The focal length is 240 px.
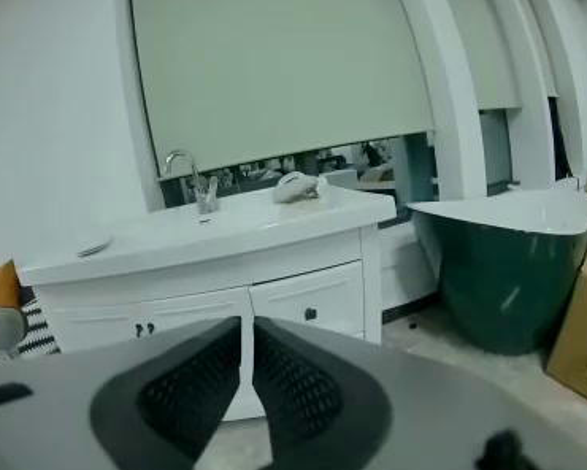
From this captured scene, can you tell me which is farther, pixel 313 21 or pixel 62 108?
pixel 313 21

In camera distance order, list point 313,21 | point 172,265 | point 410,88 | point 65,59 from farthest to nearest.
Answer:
point 410,88, point 313,21, point 65,59, point 172,265

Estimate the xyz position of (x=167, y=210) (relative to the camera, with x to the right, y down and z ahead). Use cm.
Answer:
(-54.2, -9.8, 93.6)

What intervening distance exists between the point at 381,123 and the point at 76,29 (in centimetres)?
167.6

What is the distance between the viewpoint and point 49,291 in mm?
470

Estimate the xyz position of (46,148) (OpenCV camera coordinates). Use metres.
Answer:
(-1.160, -0.381, 0.720)

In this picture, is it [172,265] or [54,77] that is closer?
[172,265]

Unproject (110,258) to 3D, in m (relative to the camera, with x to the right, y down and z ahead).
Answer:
(-0.415, 0.066, 0.454)

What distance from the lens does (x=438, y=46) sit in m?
1.01

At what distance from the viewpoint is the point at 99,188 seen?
0.83 m

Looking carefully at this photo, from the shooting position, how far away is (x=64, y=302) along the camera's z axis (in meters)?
0.49

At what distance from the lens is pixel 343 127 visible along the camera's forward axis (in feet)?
3.88

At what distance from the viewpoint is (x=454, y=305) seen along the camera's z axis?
98.0 centimetres

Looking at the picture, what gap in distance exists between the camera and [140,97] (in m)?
0.92

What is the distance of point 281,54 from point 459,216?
1.07 metres

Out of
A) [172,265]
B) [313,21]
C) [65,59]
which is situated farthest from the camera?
[313,21]

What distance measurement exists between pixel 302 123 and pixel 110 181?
0.97 metres

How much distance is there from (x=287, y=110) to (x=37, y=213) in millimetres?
1409

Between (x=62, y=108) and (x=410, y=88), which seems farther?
(x=410, y=88)

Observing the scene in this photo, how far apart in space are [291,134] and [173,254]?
0.89m

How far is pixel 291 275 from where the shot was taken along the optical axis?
1.963 ft

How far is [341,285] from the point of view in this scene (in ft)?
2.06

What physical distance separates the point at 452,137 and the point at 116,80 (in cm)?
174.0
